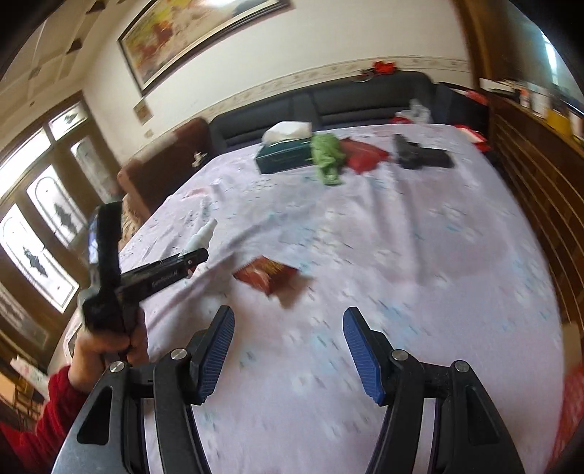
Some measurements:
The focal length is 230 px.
nearer item, the surface at 430,264 vs the surface at 309,230: the surface at 430,264
distance the surface at 427,294 to the surface at 309,230: 186 millimetres
the surface at 427,294 depth from viewpoint: 195 millimetres
depth at the surface at 257,81: 1437 millimetres
the surface at 241,66 z distance from camera: 1351 millimetres
the surface at 268,204/the surface at 232,130 farther from lens: the surface at 232,130
Euclidean distance the surface at 430,264 to the surface at 241,66: 1996 millimetres
